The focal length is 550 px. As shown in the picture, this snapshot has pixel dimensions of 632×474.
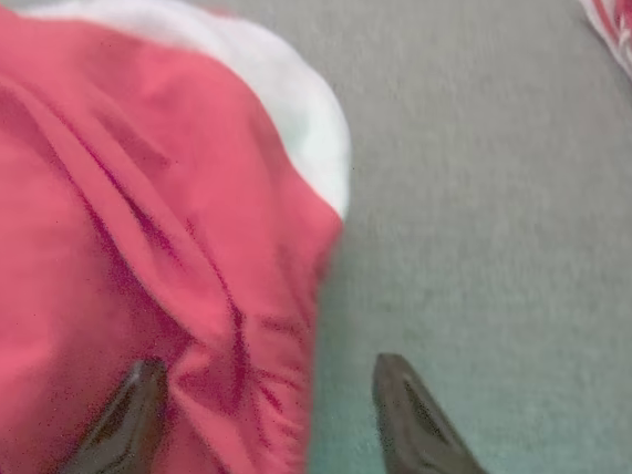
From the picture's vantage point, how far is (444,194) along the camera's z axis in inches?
7.05

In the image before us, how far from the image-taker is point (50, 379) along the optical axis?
0.269 ft

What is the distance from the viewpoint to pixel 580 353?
0.14 metres

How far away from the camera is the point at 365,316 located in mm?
151

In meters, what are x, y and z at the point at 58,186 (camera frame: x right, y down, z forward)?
(-0.049, -0.010, 0.103)

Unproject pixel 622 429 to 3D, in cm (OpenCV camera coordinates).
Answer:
(7.4, 4.6, 13.2)

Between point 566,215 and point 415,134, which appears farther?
point 415,134

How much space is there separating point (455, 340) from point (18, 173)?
111mm

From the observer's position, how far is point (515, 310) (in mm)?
152

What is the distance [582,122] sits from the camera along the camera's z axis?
20.4 cm

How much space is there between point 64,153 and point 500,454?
11.7 centimetres

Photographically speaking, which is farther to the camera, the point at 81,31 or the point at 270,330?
the point at 81,31

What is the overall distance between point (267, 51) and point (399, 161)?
5.7 centimetres

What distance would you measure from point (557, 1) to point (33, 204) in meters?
0.25

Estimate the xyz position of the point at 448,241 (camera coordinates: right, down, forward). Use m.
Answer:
(0.039, 0.002, 0.167)

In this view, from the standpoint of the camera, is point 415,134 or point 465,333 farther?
point 415,134

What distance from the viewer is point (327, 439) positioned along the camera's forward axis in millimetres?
129

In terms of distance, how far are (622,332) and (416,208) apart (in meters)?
0.07

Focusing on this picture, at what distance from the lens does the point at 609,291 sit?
0.514 ft

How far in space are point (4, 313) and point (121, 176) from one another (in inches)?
1.35

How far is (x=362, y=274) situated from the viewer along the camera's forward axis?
6.27 inches

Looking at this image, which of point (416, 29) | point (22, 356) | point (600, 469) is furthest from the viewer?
point (416, 29)

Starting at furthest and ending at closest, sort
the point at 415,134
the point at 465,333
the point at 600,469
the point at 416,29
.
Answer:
the point at 416,29, the point at 415,134, the point at 465,333, the point at 600,469
